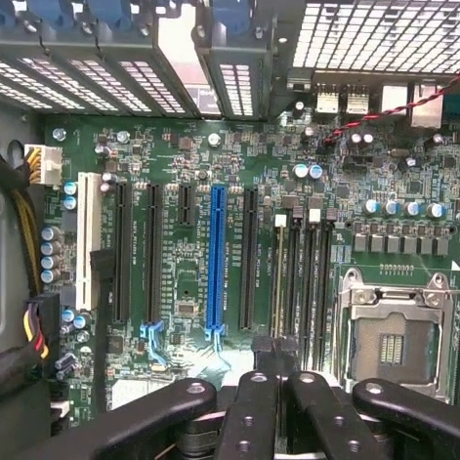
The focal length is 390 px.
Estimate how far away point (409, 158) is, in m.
0.232
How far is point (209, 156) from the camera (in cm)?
24.6
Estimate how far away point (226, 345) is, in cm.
25.2
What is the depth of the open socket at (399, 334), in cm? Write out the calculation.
Physical size ~ 7.4 cm
Endpoints: (336, 330), (450, 338)
Size in the image = sqrt((450 - 336)**2 + (338 - 330)**2) = 114 px
Distance from the camera = focal length * physical size / size in the image = 390 * 7.4 / 114 = 25.3 cm
